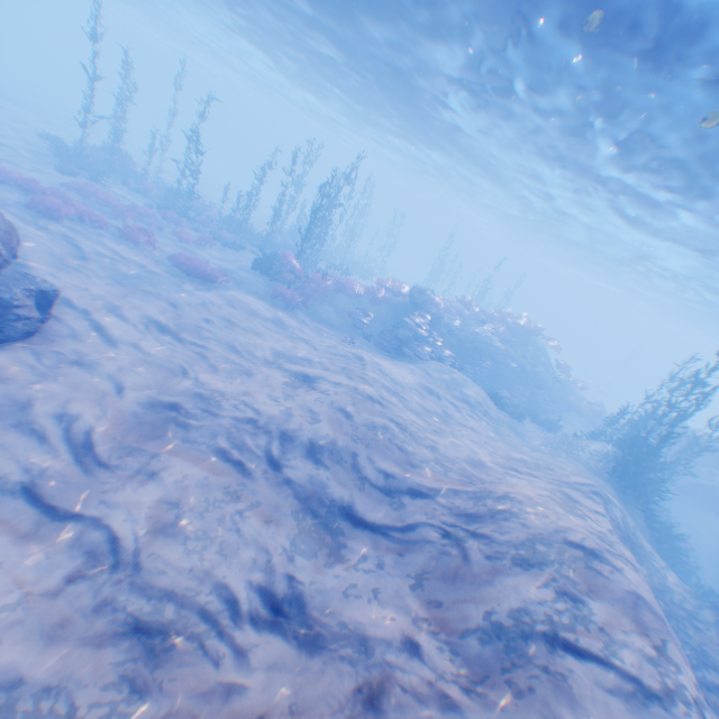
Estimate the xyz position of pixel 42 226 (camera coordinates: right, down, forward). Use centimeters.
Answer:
(-1201, -504, 1360)

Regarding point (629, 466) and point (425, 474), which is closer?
point (425, 474)

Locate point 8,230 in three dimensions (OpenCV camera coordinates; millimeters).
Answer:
(-9453, -3464, 9680)

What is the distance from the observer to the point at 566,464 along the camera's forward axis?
13.3 metres

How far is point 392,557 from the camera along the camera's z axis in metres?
6.55

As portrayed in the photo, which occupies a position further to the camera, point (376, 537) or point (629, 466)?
point (629, 466)

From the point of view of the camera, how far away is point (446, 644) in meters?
4.91

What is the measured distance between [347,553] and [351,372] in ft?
23.0

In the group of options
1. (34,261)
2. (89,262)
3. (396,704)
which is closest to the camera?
(396,704)

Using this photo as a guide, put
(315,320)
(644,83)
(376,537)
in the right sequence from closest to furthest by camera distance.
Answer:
(376,537) → (644,83) → (315,320)

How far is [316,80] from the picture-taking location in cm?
2997

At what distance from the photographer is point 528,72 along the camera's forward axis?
13.0 meters

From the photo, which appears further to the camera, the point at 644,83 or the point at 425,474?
the point at 644,83

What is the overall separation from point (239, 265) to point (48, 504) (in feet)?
55.1

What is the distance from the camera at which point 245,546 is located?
19.8 feet

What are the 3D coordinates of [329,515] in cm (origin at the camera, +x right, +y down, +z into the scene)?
(-59, 309, 714)

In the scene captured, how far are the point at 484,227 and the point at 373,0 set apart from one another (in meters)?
62.2

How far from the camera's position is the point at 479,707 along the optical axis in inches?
157

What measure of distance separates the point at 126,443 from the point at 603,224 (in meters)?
31.5

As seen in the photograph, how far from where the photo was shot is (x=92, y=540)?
5238 millimetres

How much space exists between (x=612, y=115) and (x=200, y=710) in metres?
18.8

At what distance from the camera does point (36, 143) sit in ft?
74.1

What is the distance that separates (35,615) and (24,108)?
41722 millimetres
